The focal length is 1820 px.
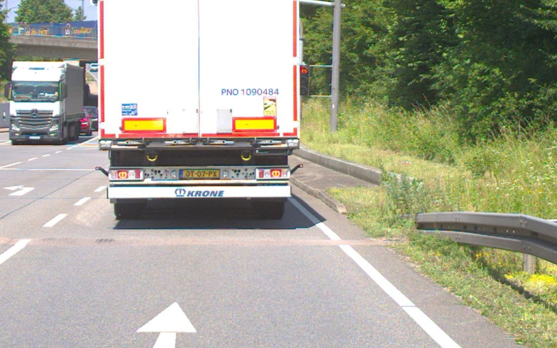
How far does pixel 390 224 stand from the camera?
24.0 m

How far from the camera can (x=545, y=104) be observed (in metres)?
37.4

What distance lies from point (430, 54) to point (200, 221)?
26893 mm

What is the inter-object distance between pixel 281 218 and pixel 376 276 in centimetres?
897

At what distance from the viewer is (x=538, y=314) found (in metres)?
13.4

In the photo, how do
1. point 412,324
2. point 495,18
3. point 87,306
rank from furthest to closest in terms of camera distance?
point 495,18
point 87,306
point 412,324

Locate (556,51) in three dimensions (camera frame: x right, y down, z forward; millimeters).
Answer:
(5740, -2509, 37721)

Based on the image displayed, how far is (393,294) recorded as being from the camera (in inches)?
596

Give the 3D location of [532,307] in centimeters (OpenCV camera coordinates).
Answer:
(196, 102, 1410)

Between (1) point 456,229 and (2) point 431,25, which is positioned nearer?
(1) point 456,229

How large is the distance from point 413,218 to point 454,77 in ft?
88.8

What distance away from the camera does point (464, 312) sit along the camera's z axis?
1388cm

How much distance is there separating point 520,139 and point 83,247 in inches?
787

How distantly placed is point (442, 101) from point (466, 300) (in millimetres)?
37582

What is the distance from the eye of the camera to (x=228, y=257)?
18708mm

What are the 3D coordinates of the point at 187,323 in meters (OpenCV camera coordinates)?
(-0.65, 1.06, 12.97)

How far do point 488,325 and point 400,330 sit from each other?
2.37ft

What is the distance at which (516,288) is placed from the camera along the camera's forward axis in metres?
15.2

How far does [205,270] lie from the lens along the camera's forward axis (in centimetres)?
1733

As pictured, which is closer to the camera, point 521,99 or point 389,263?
point 389,263

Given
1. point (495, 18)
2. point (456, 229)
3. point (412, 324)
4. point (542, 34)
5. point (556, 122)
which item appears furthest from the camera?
point (495, 18)

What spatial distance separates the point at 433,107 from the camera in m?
52.4

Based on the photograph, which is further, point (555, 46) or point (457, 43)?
point (457, 43)
